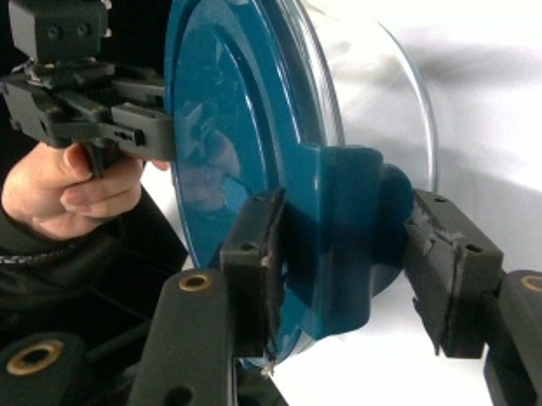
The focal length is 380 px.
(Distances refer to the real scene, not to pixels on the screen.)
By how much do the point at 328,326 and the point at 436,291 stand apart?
1.07 inches

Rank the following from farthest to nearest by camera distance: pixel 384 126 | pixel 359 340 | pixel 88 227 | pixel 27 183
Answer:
1. pixel 88 227
2. pixel 27 183
3. pixel 384 126
4. pixel 359 340

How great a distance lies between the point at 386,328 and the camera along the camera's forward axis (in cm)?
16.9

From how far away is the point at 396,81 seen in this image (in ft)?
0.692

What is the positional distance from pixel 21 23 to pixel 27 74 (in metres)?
0.029

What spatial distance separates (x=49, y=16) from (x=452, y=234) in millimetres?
255

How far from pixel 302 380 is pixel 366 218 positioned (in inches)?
5.86

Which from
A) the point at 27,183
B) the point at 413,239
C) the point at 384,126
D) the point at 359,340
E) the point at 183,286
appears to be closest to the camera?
the point at 183,286

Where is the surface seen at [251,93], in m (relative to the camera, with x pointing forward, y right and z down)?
(0.107, -0.005, -0.031)

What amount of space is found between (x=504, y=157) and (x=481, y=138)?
1.5 cm

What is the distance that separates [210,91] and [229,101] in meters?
0.026

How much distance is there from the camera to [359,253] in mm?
89

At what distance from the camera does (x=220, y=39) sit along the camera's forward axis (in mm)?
124

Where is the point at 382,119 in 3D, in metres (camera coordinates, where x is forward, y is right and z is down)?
(0.211, 0.064, -0.048)

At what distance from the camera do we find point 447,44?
18.9cm

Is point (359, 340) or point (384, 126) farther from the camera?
point (384, 126)

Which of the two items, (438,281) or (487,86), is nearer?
(438,281)

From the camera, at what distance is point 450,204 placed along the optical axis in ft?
0.289

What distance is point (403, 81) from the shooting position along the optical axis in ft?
0.677

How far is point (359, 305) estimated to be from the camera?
92mm

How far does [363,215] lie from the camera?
0.287 ft

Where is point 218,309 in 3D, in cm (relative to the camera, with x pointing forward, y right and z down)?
(6.2, -0.8, 1.7)

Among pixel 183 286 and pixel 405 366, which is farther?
pixel 405 366
